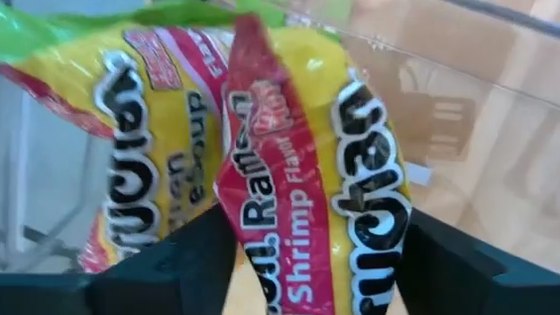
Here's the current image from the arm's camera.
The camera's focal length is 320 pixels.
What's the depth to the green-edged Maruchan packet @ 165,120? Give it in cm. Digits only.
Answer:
8.9
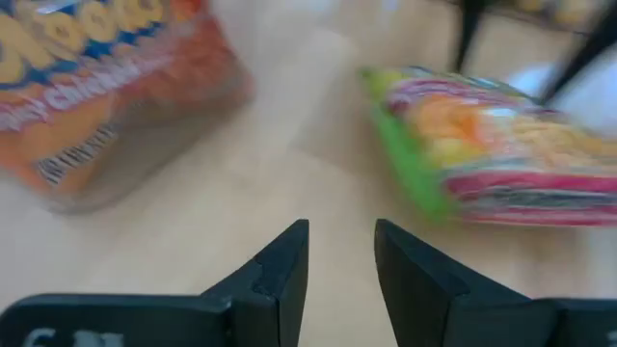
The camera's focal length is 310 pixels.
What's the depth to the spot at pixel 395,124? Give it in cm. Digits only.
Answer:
16.0
